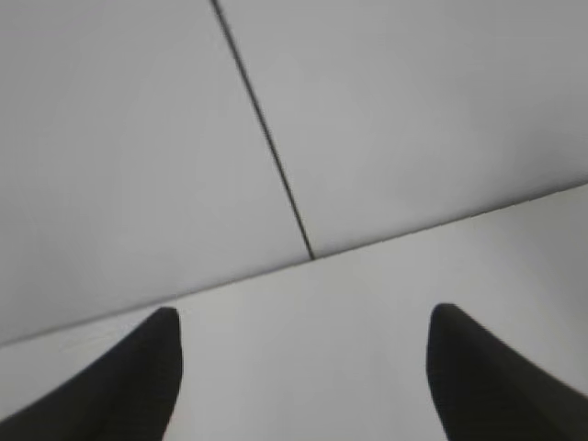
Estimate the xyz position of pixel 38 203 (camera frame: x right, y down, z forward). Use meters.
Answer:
(-0.182, -0.001, 0.323)

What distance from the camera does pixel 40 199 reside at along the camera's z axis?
0.322 metres

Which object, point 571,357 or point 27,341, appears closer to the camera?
point 571,357

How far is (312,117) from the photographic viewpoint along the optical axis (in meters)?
0.305

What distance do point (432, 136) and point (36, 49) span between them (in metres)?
0.260

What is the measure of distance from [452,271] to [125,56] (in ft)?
0.981

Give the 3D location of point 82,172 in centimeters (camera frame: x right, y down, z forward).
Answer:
(-14.4, -2.3, 30.8)

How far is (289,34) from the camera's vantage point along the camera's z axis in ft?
0.846

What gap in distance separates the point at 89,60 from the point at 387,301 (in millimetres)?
280

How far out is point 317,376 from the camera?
35.0cm

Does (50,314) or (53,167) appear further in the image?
(50,314)

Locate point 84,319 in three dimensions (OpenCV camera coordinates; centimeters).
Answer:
(-20.3, 11.0, 44.3)

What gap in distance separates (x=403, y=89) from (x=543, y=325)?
206 millimetres

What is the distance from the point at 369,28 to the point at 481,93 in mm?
104

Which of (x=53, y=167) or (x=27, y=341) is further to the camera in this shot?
(x=27, y=341)

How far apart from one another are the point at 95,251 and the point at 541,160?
14.79 inches

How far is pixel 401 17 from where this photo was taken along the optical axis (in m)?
0.263

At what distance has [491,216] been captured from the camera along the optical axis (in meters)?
0.415

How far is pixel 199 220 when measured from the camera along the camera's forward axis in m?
0.364

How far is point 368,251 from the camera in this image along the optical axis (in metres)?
0.417

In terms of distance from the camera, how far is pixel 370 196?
0.375 metres
